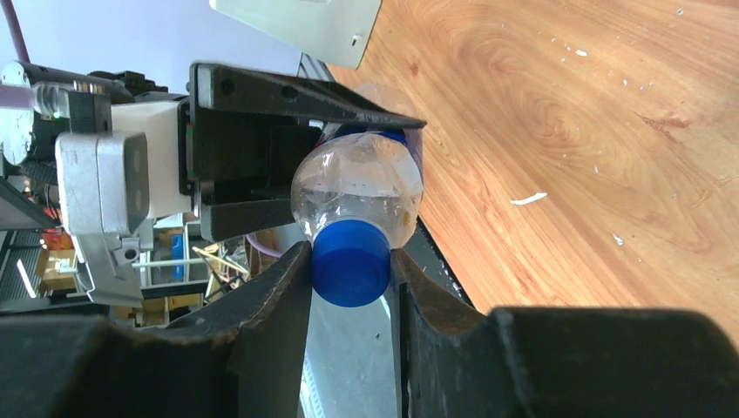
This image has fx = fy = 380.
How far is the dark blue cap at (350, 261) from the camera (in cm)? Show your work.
Actual size ≈ 3.2 cm
Endpoints: (350, 219), (350, 306)
Apparent size = 306 - 219 = 87 px
Depth = focal length · actual size / apparent size = 380 · 3.2 / 87 = 14.0 cm
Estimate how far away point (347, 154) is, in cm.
17.2
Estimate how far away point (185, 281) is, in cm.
422.1
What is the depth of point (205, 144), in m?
0.19
